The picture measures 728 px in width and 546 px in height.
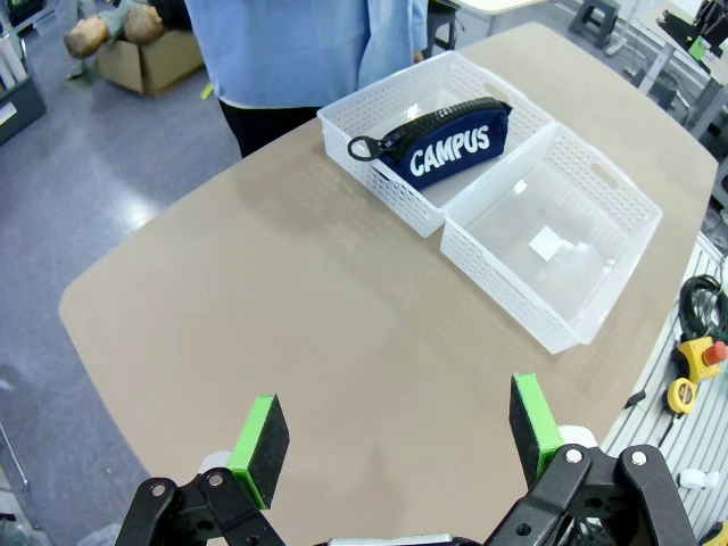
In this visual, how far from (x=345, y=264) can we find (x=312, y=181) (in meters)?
0.135

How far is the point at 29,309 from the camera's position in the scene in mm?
1305

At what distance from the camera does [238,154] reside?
1742 millimetres

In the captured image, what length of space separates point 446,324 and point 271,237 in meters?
0.235

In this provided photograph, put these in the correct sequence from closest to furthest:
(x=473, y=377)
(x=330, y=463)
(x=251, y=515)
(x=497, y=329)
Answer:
1. (x=251, y=515)
2. (x=330, y=463)
3. (x=473, y=377)
4. (x=497, y=329)

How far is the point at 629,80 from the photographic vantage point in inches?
86.34

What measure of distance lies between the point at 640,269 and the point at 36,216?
88.44 inches

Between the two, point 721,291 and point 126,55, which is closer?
point 721,291

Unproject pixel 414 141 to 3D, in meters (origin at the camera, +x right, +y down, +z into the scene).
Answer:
(0.059, -0.170, 0.486)

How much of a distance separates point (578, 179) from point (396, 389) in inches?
16.92

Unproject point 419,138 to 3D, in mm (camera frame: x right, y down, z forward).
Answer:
(65, -175, 487)

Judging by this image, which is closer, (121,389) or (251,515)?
(251,515)

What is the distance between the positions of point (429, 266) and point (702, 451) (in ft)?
2.100

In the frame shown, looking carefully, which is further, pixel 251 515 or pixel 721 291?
pixel 721 291

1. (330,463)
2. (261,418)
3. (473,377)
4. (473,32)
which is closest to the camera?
(261,418)

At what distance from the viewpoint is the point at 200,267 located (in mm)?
469

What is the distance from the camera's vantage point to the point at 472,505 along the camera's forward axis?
1.225 feet

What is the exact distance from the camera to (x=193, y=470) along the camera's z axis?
0.364 m

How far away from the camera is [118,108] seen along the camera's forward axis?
186.5 centimetres

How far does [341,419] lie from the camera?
406 millimetres

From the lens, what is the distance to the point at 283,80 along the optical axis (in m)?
0.606

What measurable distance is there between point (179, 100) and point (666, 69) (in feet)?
11.919

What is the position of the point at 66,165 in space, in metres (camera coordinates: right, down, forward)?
(-1.538, -0.587, 1.664)
